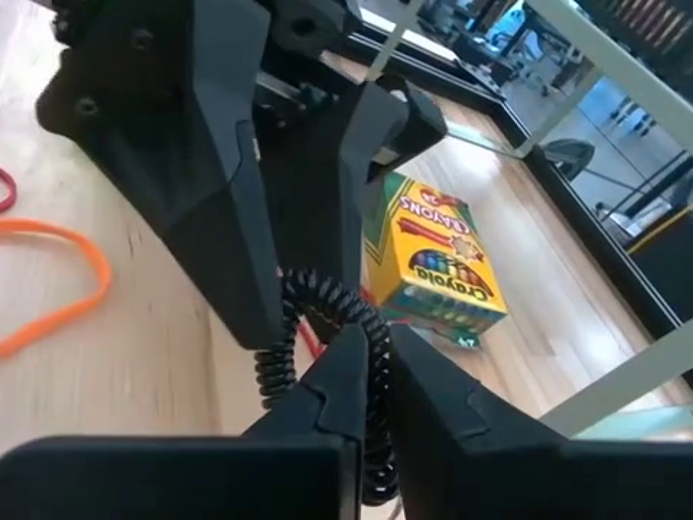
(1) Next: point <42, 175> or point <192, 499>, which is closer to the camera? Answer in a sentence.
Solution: Comparing point <42, 175> and point <192, 499>, the smaller distance from the camera belongs to point <192, 499>.
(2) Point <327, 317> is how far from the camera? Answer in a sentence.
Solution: The z-distance from the camera to point <327, 317> is 11.9 centimetres.
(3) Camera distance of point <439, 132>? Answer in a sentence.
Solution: The distance between the lens and point <439, 132> is 19.2 centimetres.
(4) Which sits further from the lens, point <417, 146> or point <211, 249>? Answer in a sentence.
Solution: From the camera's viewpoint, the farther of point <211, 249> and point <417, 146> is point <417, 146>.
